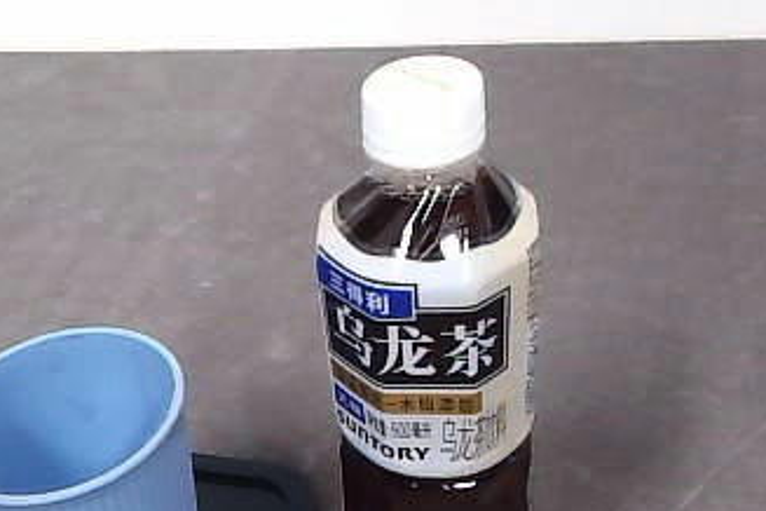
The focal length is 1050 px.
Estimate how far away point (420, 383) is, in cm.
28.6
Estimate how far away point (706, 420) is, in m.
0.439
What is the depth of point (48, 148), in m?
0.714
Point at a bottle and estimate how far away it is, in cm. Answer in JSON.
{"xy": [427, 261], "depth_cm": 26.6}
